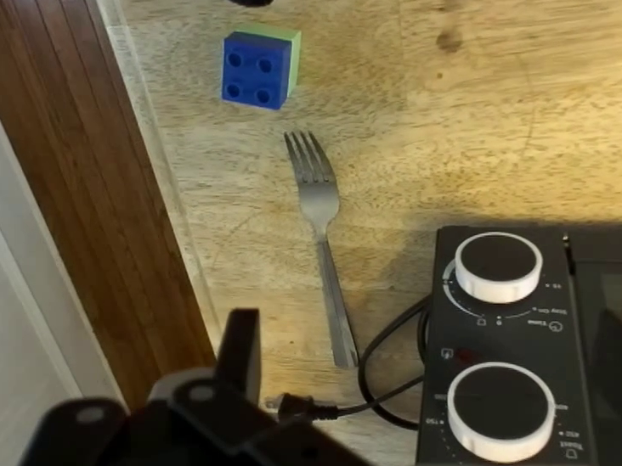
Question: If a card slides sideways across the lens and the blue toy brick near [257, 54] is still visible after the knob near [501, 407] is hidden, which side did the card come from, right or left?
Answer: Right

Question: Would denying that the blue toy brick near [257, 54] is to the left of the knob be a mistake?
Answer: Yes

Question: Turn the image a quarter turn anticlockwise: which of the knob or the blue toy brick near [257, 54] is then nearer the left-hand edge?
Answer: The blue toy brick

